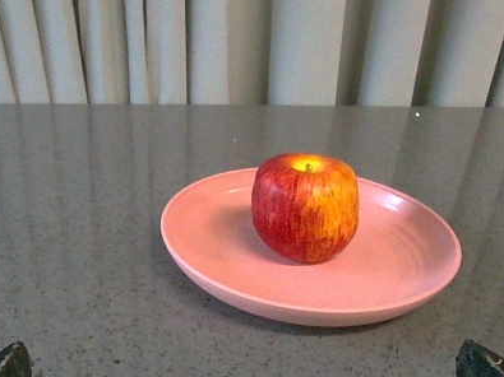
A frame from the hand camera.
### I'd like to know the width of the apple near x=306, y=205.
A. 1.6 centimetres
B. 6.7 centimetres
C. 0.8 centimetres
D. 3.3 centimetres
B

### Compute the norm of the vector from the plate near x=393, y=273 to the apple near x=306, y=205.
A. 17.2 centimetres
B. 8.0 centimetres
B

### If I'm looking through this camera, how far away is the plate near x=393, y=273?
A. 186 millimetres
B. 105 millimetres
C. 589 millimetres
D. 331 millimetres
D

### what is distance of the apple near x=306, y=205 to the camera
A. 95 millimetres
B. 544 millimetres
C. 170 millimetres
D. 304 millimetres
D

